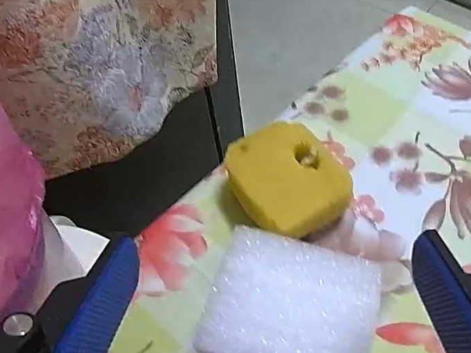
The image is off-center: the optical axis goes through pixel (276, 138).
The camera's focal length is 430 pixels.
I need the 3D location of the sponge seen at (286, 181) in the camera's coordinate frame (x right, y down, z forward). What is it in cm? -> (0.6, 2.7, 22.3)
